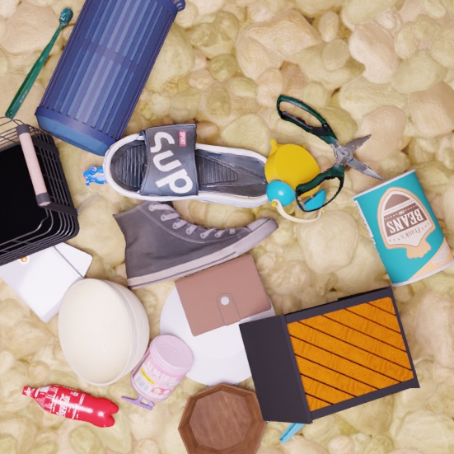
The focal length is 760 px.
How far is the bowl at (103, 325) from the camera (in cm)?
107.9
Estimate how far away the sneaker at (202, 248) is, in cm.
110.1
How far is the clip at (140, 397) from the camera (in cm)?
112.2
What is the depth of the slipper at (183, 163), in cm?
107.1
